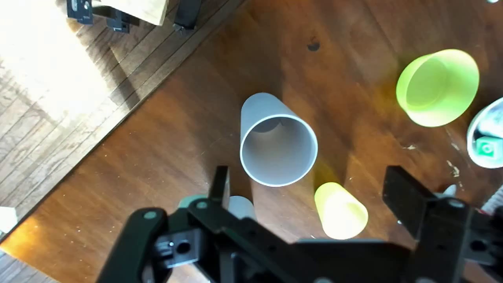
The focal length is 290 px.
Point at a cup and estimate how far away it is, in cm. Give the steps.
Location: (338, 212)
Opposite edges: (314, 192), (359, 233)
Span in the image = sqrt((359 - 314)**2 + (233 - 192)**2) = 61 px
Actual span ~ 11.1 cm
Depth = focal length * actual span / span in the image = 290 * 11.1 / 61 = 52.8 cm
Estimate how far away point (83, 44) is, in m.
1.14
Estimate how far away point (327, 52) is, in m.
0.46
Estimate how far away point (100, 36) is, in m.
1.13
